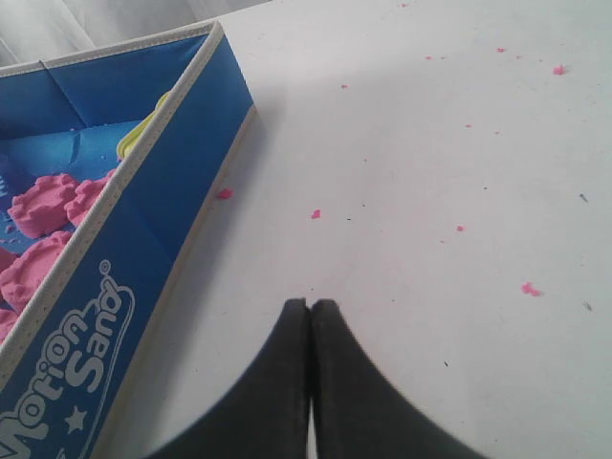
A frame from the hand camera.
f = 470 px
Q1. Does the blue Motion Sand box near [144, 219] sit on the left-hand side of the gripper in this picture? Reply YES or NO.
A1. YES

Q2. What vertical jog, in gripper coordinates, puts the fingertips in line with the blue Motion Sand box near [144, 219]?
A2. down 3.8 centimeters

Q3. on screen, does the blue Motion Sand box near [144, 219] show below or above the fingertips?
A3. above

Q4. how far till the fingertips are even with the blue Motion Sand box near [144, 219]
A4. 17.4 centimeters

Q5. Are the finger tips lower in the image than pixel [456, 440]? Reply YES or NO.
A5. NO

